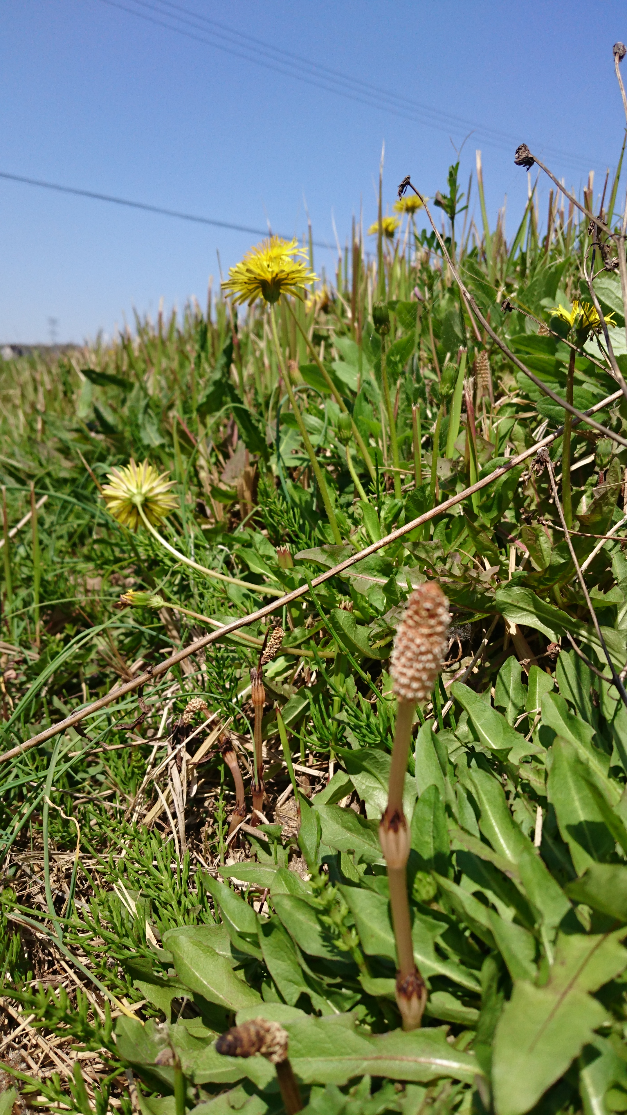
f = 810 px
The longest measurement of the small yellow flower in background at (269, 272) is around 41mm.
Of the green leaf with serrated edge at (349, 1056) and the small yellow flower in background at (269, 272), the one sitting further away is the small yellow flower in background.
